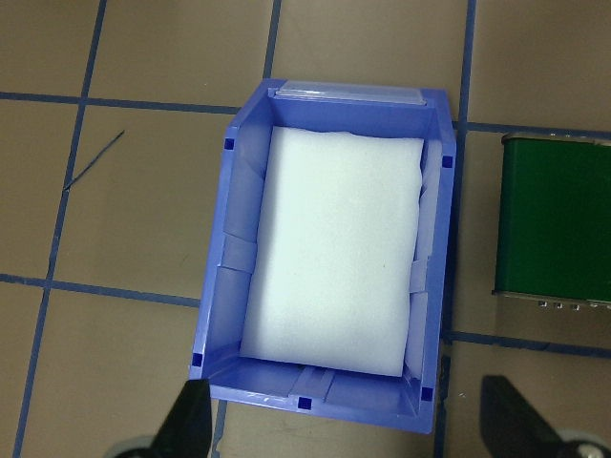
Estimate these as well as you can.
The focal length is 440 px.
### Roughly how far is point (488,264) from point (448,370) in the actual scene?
12.4cm

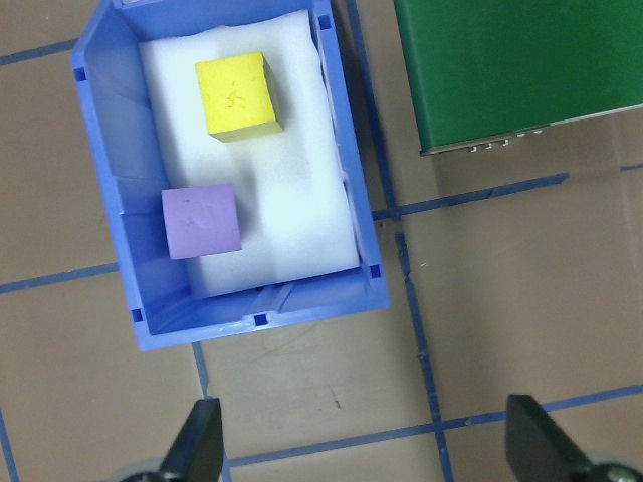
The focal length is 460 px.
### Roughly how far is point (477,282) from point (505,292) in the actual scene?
3.1cm

